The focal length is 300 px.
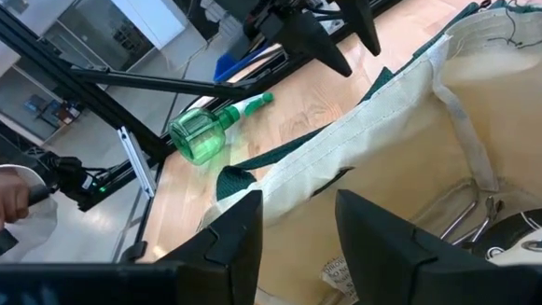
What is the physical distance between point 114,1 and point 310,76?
16.526ft

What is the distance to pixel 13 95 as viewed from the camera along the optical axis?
14.551 ft

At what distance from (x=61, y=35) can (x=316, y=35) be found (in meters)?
5.82

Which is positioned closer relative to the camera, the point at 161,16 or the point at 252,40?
the point at 252,40

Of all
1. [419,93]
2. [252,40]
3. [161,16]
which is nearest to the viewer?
[419,93]

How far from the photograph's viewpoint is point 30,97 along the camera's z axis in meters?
4.56

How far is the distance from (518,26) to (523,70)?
0.061 ft

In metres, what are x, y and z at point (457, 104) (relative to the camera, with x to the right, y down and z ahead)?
(0.094, -0.024, 0.152)

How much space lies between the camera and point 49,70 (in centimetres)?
50.1

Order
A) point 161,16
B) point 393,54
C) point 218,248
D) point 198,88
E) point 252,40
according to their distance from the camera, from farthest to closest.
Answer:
1. point 161,16
2. point 198,88
3. point 393,54
4. point 252,40
5. point 218,248

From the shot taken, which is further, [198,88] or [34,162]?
[34,162]

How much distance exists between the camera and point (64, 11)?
14.799 feet

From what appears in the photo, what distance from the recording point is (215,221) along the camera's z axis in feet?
0.26

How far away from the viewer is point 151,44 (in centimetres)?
487.9

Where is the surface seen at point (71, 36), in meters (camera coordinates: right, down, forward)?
(-3.146, -1.822, 4.699)

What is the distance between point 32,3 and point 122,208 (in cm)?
401.7

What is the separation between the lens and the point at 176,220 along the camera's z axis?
0.46 meters

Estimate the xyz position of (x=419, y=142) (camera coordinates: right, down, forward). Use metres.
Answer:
(0.083, -0.006, 0.169)

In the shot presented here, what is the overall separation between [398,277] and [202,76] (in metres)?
3.49

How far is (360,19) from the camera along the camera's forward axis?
0.786 ft

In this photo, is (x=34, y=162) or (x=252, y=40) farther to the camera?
(x=34, y=162)

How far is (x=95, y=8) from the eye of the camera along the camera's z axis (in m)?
4.51

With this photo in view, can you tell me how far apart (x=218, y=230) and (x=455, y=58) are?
14.2 cm
